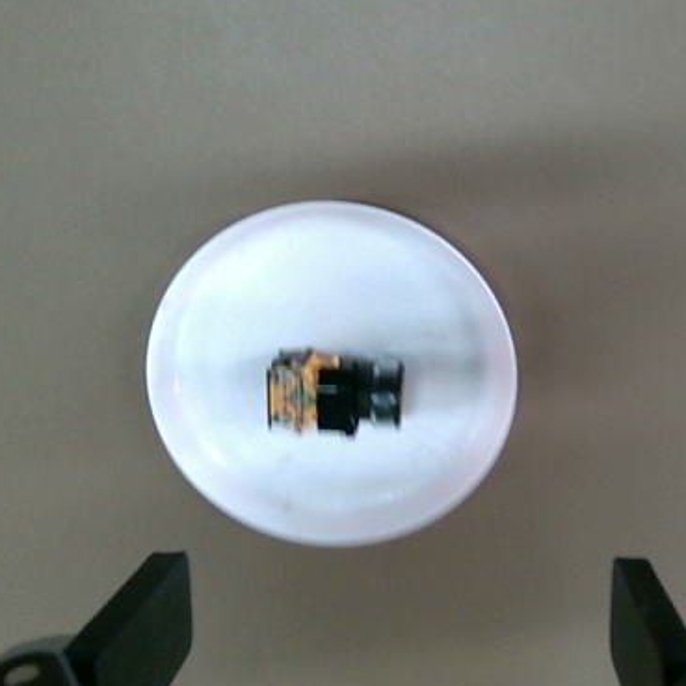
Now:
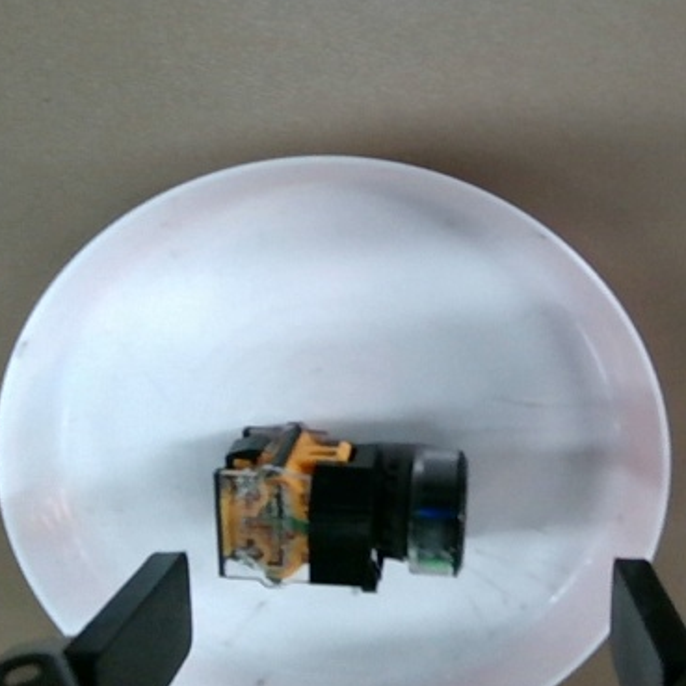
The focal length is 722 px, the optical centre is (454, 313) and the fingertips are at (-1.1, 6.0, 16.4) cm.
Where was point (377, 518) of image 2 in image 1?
[353, 396]
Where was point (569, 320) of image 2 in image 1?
[463, 292]
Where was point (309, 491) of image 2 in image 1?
[317, 383]
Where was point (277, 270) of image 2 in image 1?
[299, 261]
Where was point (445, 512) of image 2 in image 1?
[391, 395]
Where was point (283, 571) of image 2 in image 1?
[303, 425]
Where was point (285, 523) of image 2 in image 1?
[304, 398]
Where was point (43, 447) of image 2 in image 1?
[169, 358]
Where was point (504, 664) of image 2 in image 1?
[428, 491]
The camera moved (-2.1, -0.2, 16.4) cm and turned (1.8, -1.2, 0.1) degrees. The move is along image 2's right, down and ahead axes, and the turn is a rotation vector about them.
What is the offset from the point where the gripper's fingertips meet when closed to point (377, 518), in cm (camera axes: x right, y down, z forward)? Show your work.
Same point in image 1: (353, 396)
Lens distortion: small
Corrected for the turn = (353, 396) rotated by (-1.8, 1.2, -0.1) degrees = (368, 419)
Disparity in y = 419 - 518 = -99 px
Pixels from centre = 419 - 313 = 106 px
Depth = (focal length * move down - pixels from centre * move ahead) / disparity = (722 * (-0.2) - 106 * 16.4) / (-99) = (-144.4 - 1738.4) / (-99) = -1882.8 / (-99) = 19.0 cm
Right of the camera = (x - centre x) * depth / focal length = (377 - 454) * 19.0 / 722 = -2.0 cm
Down from the camera = (y - centre y) * depth / focal length = (518 - 313) * 19.0 / 722 = 5.4 cm
From the fingertips = (right, down, depth) - fingertips = (-2.0, 5.4, 19.0) - (-1.1, 6.0, 16.4) = (-0.9, -0.6, 2.6) cm
Between the fingers? no
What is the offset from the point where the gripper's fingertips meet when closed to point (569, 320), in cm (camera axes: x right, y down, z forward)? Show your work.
Same point in image 1: (463, 292)
Lens distortion: small
Corrected for the turn = (463, 292) rotated by (-1.8, 1.2, -0.1) degrees = (478, 315)
Disparity in x = 478 - 569 = -91 px
Pixels from centre = 478 - 454 = 24 px
Depth = (focal length * move right - pixels from centre * move ahead) / disparity = (722 * (-2.1) - 24 * 16.4) / (-91) = (-1516.2 - 393.6) / (-91) = -1909.8 / (-91) = 21.0 cm
Right of the camera = (x - centre x) * depth / focal length = (569 - 454) * 21.0 / 722 = 3.3 cm
Down from the camera = (y - centre y) * depth / focal length = (320 - 313) * 21.0 / 722 = 0.2 cm
From the fingertips = (right, down, depth) - fingertips = (3.3, 0.2, 21.0) - (-1.1, 6.0, 16.4) = (4.4, -5.8, 4.6) cm
Between the fingers? no
